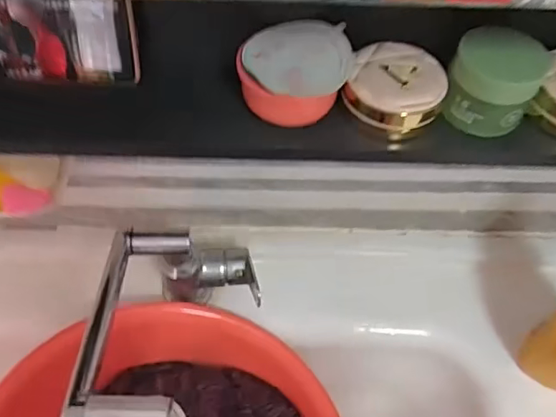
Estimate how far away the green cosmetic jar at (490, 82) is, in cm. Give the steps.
Opposite edges: (517, 30), (466, 133)
Real size ≈ 8.2 cm
Size in the image = sqrt((517 - 466)^2 + (133 - 30)^2) = 115 px
Focal length ≈ 560 px
Depth = focal length * real size / size in the image = 560 * 8.2 / 115 = 39.9 cm
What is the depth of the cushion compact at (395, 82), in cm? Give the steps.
Opposite edges: (342, 89), (447, 89)
Real size ≈ 7.8 cm
Size in the image = 447 - 342 = 105 px
Depth = focal length * real size / size in the image = 560 * 7.8 / 105 = 41.6 cm
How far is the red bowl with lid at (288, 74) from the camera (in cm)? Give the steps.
Opposite edges: (235, 64), (354, 64)
Real size ≈ 8.5 cm
Size in the image = 354 - 235 = 119 px
Depth = focal length * real size / size in the image = 560 * 8.5 / 119 = 40.0 cm
